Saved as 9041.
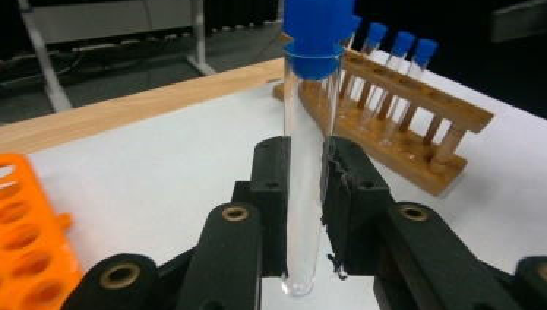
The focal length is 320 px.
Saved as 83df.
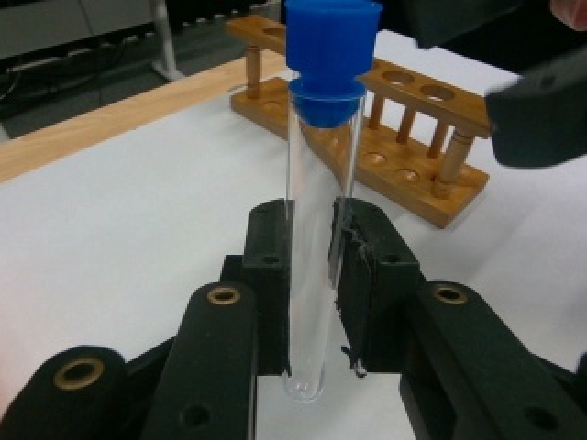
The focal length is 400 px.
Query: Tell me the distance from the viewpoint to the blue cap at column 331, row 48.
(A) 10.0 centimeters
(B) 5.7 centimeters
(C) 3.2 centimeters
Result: B
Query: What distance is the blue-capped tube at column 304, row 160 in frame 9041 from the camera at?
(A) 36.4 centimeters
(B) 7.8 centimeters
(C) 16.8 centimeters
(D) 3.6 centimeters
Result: B
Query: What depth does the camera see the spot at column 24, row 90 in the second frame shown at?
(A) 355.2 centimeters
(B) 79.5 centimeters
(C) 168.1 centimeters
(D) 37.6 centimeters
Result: C
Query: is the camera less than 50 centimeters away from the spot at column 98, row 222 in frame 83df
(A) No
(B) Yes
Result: B
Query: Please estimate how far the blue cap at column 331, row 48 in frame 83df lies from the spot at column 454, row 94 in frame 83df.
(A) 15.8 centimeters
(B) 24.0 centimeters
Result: B
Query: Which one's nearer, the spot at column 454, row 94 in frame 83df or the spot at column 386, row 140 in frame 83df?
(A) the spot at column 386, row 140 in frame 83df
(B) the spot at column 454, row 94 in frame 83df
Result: B
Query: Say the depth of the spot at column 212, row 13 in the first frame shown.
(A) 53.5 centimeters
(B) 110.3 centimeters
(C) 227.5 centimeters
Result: C
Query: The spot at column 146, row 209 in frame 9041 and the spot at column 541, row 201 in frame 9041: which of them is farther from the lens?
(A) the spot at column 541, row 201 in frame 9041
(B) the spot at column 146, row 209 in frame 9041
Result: A
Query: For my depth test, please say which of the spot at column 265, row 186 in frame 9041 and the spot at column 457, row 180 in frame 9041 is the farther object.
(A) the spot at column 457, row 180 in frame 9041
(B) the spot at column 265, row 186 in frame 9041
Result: A
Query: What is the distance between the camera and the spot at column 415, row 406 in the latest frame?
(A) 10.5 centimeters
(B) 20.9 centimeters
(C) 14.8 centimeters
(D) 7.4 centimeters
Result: D
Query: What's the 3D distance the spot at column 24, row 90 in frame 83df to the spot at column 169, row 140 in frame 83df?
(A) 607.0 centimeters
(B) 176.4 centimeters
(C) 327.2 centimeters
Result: B
